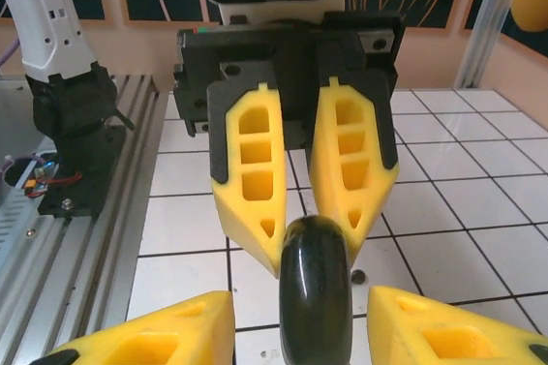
Operator: How far apart are the jaw tips and the case near (316, 305) in centimeters? Answer in a sentence.
Robot: The gap is 0.4 centimeters.
Operator: Relative to the gripper, how far over to the left or right is the aluminium rail near (49, 252) in centimeters? Tell me briefly.
Robot: About 26.6 centimeters to the left.
Operator: What distance along the pointing axis separates the jaws from the aluminium rail near (49, 252) in centimeters? Answer in a sentence.
Robot: I'd say 26.0 centimeters.
